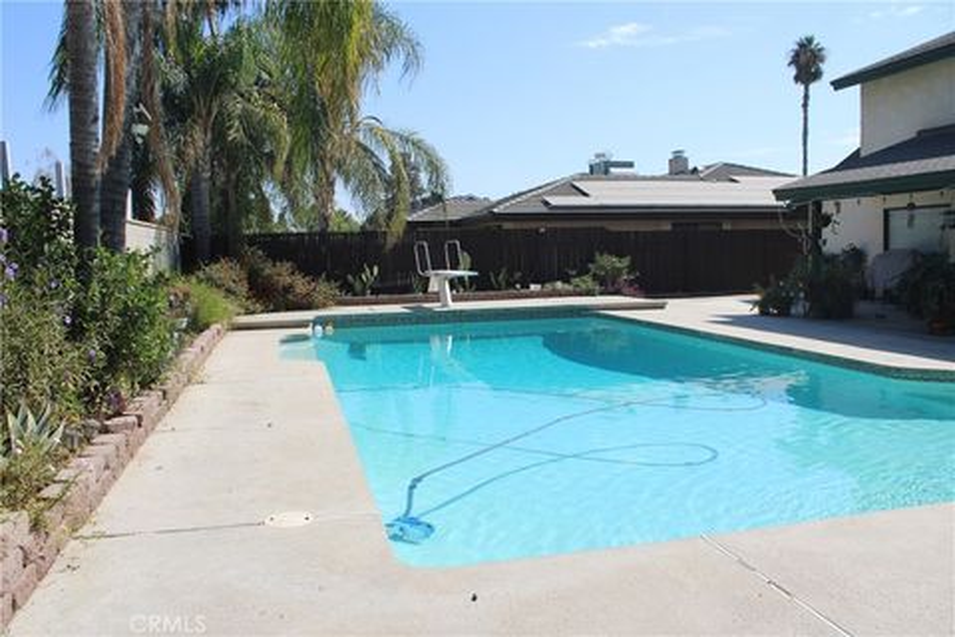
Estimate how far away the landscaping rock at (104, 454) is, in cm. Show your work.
Opposite edges: (79, 455), (121, 457)
Actual span ≈ 24.1 cm
Span in the image = √((121 - 79)² + (457 - 455)²) = 42 px
Focal length ≈ 800 px
Depth = focal length · actual span / span in the image = 800 · 24.1 / 42 = 459.0 cm
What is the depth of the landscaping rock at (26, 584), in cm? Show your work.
Opposite edges: (38, 566), (12, 606)
Actual span ≈ 18.5 cm
Span in the image = √((38 - 12)² + (606 - 566)²) = 48 px
Depth = focal length · actual span / span in the image = 800 · 18.5 / 48 = 308.3 cm
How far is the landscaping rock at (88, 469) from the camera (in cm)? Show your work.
Opposite edges: (71, 464), (105, 464)
Actual span ≈ 18.1 cm
Span in the image = 105 - 71 = 34 px
Depth = focal length · actual span / span in the image = 800 · 18.1 / 34 = 425.9 cm
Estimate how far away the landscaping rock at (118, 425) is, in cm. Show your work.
Opposite edges: (104, 427), (138, 421)
Actual span ≈ 23.0 cm
Span in the image = √((138 - 104)² + (427 - 421)²) = 35 px
Depth = focal length · actual span / span in the image = 800 · 23.0 / 35 = 525.7 cm
